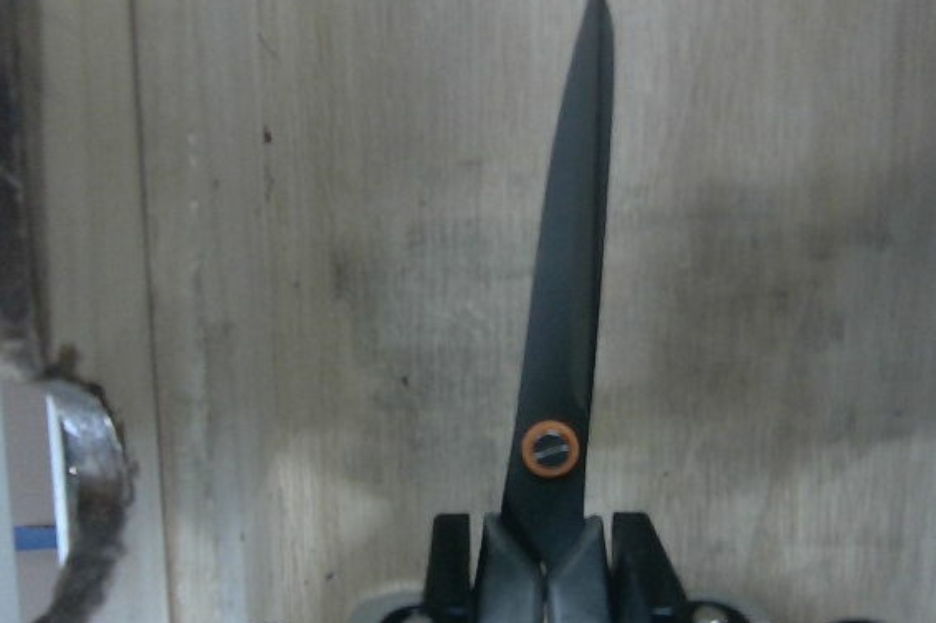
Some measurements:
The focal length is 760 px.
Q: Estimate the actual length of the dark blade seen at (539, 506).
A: 10 centimetres.
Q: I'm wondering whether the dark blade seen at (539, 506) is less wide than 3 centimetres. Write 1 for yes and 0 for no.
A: 1
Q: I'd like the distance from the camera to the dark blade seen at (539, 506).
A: 14 centimetres.
